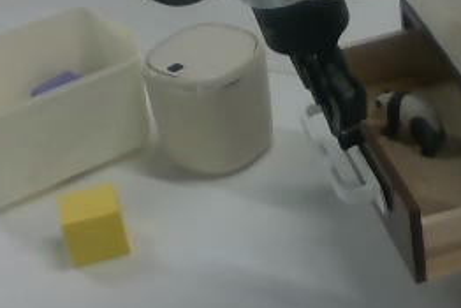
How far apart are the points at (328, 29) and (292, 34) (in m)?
0.029
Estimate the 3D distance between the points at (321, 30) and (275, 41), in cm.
3.9
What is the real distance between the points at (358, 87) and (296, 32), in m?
0.068
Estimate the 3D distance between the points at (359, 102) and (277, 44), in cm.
8.3
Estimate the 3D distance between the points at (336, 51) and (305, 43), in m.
0.031
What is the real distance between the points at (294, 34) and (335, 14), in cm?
3.6
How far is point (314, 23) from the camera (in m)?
0.845
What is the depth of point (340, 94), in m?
0.867
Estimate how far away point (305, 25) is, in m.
0.844
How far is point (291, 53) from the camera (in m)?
0.865
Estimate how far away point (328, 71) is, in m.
0.874
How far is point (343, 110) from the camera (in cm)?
87.3
